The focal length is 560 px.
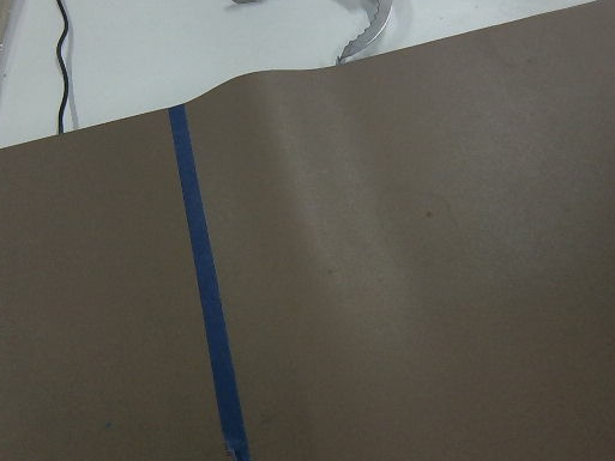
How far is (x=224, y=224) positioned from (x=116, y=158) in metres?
0.08

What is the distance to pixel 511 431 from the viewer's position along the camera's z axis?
0.24 m

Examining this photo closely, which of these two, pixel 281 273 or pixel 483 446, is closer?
pixel 483 446

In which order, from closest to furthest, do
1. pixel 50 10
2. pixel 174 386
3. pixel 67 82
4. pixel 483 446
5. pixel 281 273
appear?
1. pixel 483 446
2. pixel 174 386
3. pixel 281 273
4. pixel 67 82
5. pixel 50 10

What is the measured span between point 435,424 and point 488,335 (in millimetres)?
48

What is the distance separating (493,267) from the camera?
0.28 meters

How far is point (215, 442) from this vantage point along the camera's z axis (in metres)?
0.25

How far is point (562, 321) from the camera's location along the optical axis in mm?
263

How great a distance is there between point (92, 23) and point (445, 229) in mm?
420

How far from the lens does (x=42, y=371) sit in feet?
0.90

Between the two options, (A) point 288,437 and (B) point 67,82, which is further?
(B) point 67,82

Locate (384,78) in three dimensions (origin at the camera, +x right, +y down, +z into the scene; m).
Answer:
(0.047, -0.093, 0.338)

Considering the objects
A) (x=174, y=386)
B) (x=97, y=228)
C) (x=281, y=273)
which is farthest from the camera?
(x=97, y=228)

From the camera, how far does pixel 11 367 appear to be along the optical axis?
0.908 feet

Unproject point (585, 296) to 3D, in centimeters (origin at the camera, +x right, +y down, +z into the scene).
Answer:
(13.4, 3.2, 26.7)

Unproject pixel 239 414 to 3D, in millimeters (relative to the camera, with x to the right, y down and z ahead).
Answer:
(-31, 84, 257)

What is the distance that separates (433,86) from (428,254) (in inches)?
4.36

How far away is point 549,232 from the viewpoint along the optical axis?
0.930ft

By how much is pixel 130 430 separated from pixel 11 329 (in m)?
0.09

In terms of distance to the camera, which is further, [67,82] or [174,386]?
[67,82]

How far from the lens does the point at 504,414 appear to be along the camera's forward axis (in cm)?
24.7

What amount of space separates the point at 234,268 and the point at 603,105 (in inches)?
9.00

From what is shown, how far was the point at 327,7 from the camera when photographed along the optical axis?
0.52 m
